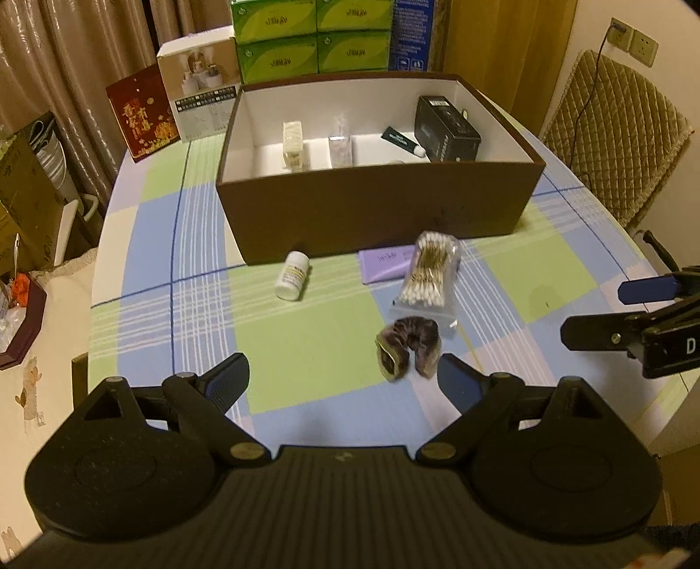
Please tell me whether point (x=618, y=261) or the dark scrunchie seen at (x=409, y=345) is farther from the camera. Point (x=618, y=261).
Distance of the white carton seen at (x=199, y=83) from the lens, in metres? About 0.435 m.
I need to know which of the red box seen at (x=142, y=116) and the brown box seen at (x=376, y=210) is farther from the camera. The red box.
Tell me how far into the scene the purple pack seen at (x=385, y=262) sits, measured from the camera. Report lengths in metres. About 0.352 m.
Depth to the white pill bottle seen at (x=293, y=275), please. Report lengths in metres. About 0.326 m.
If I'm looking through this camera, how far away is the black carton seen at (x=446, y=129), in metres? About 0.389 m.
